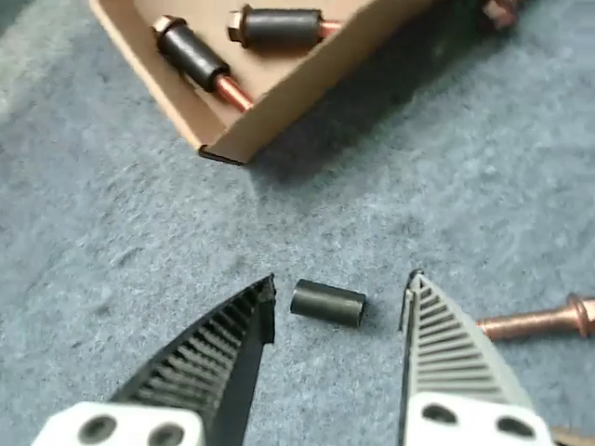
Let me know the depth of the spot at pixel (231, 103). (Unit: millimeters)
~214 millimeters

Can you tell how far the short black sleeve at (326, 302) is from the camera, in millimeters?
~195 millimeters

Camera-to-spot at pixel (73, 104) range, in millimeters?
~250 millimeters

